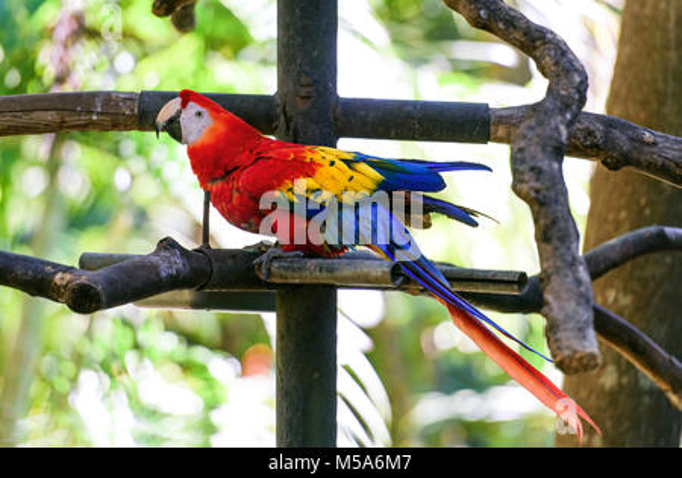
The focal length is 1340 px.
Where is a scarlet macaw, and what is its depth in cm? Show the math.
Location: (350, 187)
Endpoints: (168, 102), (596, 427)
Size in pixels = √((596 - 168)² + (427 - 102)²) = 537 px
Physical size ≈ 82.0 cm
Depth = focal length · physical size / size in pixels = 1340 · 82.0 / 537 = 204.6 cm
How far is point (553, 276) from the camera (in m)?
1.587
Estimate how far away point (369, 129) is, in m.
2.176
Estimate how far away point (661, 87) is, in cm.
280.5
